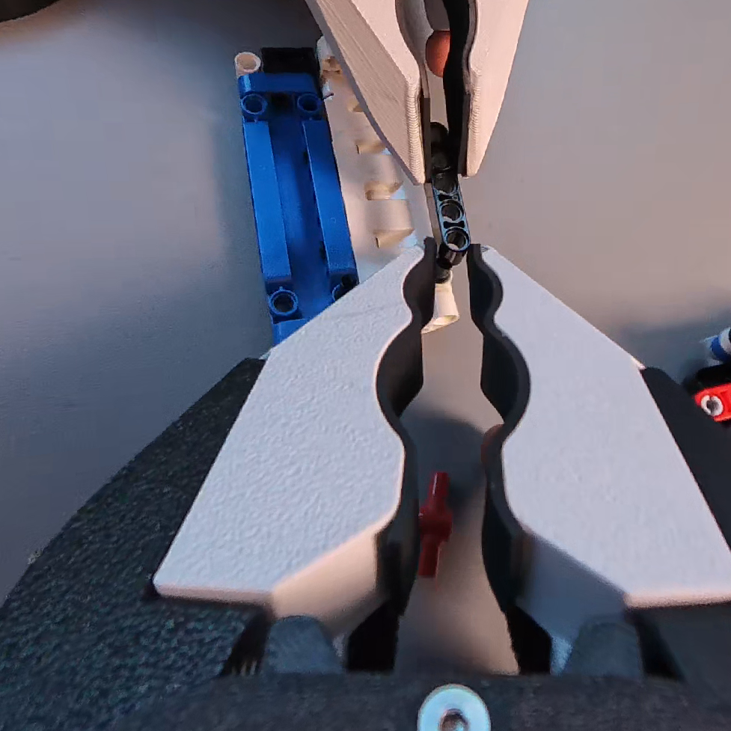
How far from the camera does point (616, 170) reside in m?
0.18

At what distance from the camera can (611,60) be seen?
0.639 feet

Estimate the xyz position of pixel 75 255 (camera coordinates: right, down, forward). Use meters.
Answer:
(-0.077, -0.032, 0.177)

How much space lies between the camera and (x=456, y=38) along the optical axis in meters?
0.14

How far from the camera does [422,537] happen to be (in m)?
0.15

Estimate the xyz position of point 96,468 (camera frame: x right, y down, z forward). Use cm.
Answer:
(-6.2, 2.3, 16.0)

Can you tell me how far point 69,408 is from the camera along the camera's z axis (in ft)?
0.54

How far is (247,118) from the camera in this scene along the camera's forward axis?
17.9cm

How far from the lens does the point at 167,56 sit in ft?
0.65

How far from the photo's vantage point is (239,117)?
0.623ft

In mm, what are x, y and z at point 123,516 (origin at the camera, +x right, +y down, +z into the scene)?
(-27, 17, 79)

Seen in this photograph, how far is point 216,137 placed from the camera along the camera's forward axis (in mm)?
188
